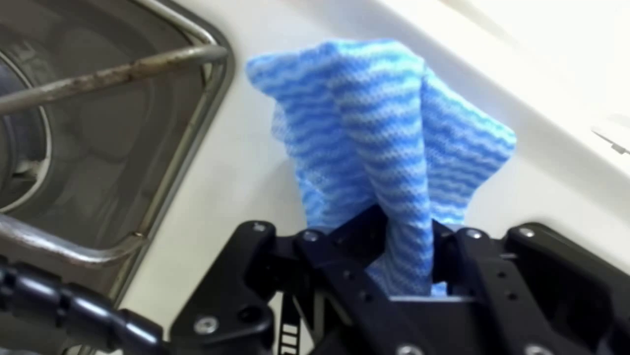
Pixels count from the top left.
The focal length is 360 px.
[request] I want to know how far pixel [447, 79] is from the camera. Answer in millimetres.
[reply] 174 millimetres
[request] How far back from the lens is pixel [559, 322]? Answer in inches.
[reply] 4.0 inches
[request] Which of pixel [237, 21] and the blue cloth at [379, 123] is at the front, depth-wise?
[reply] The blue cloth at [379, 123]
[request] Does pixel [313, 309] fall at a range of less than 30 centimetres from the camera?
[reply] Yes
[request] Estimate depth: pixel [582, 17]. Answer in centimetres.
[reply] 18.1 centimetres
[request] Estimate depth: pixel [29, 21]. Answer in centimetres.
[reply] 16.5 centimetres
